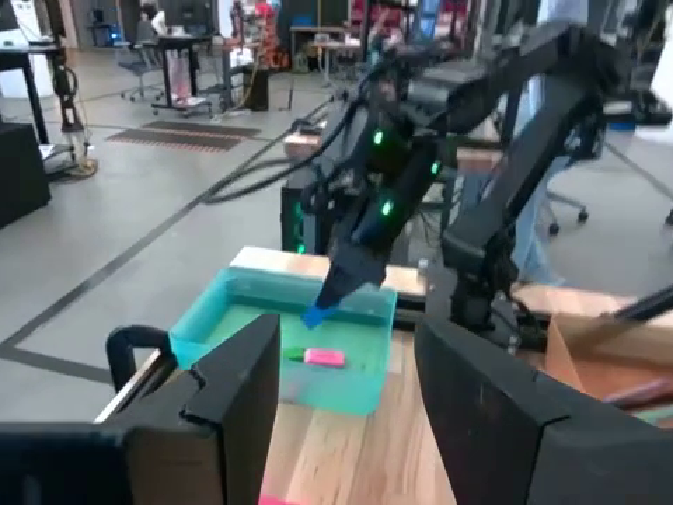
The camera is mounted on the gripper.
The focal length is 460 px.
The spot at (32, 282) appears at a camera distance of 2.33 m.
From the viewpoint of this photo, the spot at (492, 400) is 0.07 m away.
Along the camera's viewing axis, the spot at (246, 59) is 5.24 m out.
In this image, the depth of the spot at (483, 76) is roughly 0.41 m.
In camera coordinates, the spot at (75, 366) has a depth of 1.78 m.
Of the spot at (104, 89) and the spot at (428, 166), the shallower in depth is the spot at (428, 166).
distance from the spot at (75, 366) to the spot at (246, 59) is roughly 4.40 m
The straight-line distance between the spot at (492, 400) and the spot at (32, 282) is 2.79 m.
